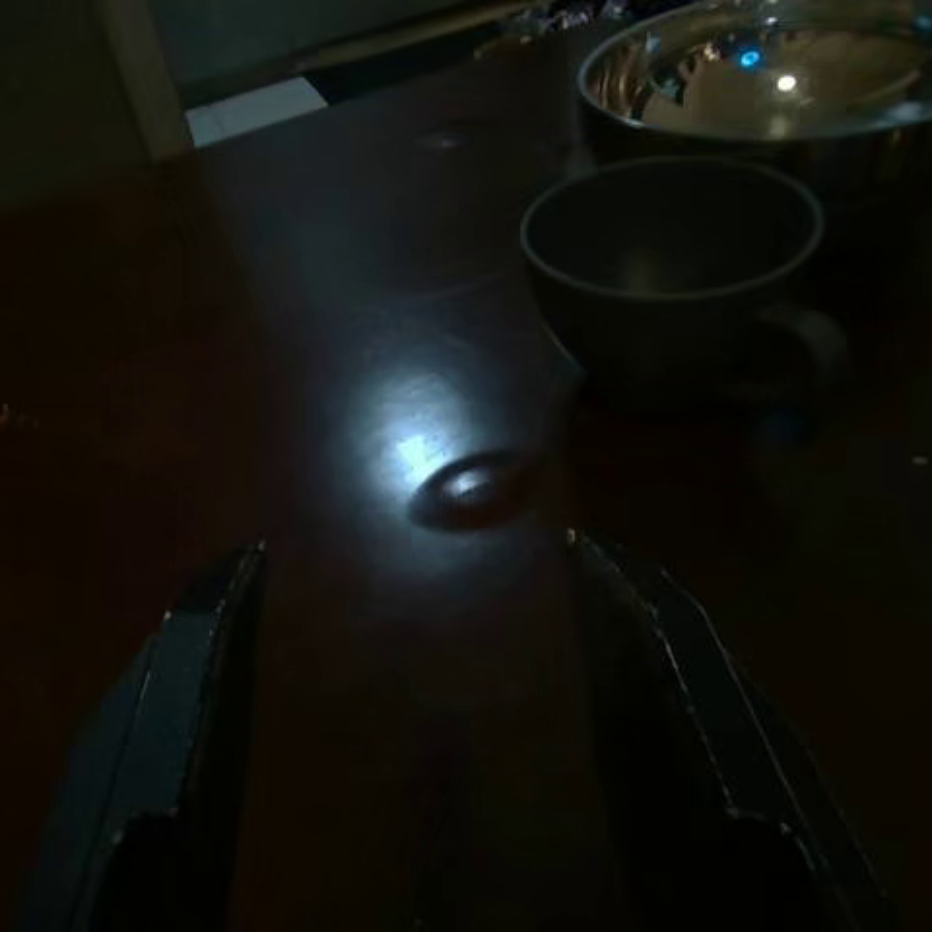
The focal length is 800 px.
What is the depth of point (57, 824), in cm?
6.5
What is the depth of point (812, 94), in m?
0.38
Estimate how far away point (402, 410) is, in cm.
32.0
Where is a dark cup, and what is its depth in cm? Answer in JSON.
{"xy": [666, 263], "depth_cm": 31.9}
